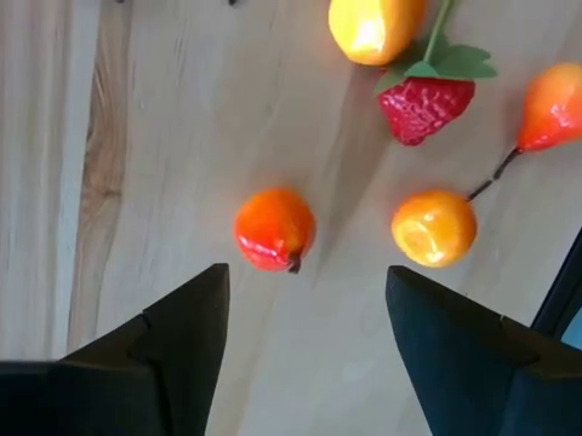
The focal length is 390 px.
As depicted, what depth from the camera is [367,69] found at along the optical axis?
154 millimetres

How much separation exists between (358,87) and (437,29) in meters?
0.04

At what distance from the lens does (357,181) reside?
16.8cm

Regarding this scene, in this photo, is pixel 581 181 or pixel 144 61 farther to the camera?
pixel 581 181

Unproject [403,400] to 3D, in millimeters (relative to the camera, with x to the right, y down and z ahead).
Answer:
(61, 99, 214)

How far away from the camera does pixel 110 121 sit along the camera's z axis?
14.4cm

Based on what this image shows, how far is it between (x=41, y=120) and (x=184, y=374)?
0.389 ft

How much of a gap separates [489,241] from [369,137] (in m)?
0.08

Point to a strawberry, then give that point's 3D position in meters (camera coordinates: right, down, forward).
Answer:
(424, 103), at (0.046, -0.039, 0.137)

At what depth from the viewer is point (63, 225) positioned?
15.3cm

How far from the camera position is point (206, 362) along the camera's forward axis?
3.30 inches

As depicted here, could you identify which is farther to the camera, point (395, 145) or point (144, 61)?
point (395, 145)

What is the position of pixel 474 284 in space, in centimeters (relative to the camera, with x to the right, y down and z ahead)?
(9.0, 3.2, 19.6)

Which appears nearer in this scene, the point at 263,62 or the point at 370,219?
the point at 263,62

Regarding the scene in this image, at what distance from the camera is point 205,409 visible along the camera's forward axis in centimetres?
8.5

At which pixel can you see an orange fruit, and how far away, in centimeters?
[275, 228], 14.3 centimeters

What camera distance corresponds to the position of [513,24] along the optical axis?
0.16 meters

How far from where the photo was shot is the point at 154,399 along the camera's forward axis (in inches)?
2.26

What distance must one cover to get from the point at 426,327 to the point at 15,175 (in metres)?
0.15

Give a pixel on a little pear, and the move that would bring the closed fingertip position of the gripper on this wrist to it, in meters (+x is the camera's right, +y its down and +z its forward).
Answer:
(569, 103), offset (0.097, -0.062, 0.038)
